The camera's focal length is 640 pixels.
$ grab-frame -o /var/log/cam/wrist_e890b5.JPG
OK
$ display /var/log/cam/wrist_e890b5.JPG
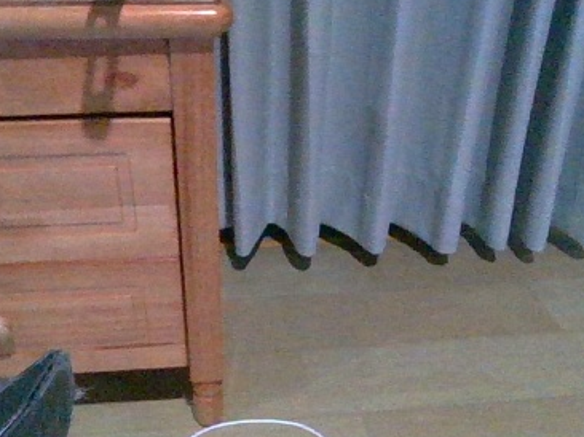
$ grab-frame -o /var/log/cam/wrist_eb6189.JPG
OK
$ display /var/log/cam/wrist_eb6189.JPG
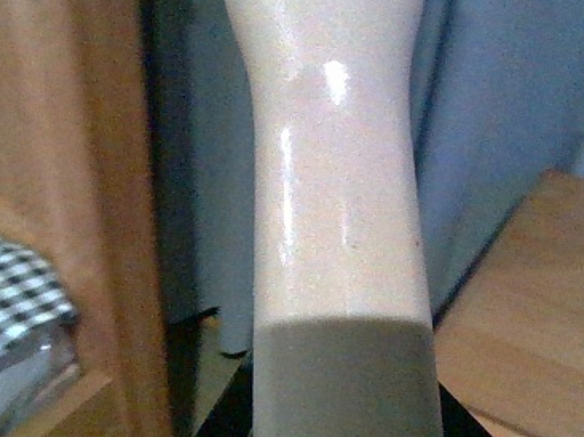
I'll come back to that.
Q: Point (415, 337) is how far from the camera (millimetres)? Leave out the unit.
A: 77
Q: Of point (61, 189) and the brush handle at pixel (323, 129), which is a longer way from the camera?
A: point (61, 189)
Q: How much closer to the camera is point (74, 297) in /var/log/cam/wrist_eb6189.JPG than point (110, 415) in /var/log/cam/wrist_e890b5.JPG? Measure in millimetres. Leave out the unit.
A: 331
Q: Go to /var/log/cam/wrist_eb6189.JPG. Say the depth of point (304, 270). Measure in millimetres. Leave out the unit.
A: 79
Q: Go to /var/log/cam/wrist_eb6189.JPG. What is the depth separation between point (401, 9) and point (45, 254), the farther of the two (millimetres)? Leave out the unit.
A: 391
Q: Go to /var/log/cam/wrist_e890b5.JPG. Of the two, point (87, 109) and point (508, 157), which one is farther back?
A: point (508, 157)
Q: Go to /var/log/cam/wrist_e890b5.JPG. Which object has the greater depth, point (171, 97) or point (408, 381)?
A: point (408, 381)
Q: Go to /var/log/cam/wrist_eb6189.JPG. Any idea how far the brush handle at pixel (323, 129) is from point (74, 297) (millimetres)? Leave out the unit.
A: 427
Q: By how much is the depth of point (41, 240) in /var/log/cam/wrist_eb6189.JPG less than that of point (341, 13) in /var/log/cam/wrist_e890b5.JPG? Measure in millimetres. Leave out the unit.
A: 389
